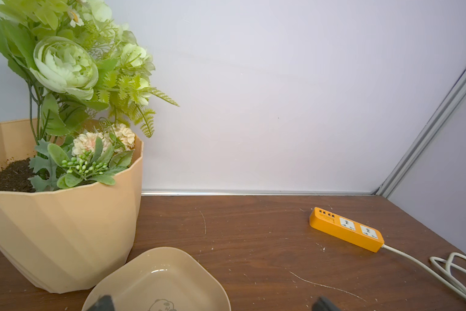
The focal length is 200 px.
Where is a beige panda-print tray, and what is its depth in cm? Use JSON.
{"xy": [165, 286], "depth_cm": 27.9}
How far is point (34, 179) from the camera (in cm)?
21.9
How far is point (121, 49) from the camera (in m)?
0.242
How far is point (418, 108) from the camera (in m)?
0.595
